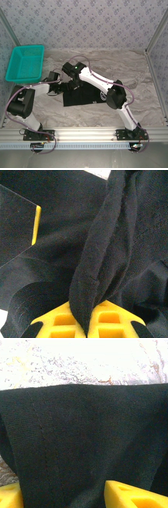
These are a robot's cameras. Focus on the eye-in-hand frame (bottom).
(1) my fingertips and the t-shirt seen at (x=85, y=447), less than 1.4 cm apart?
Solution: No
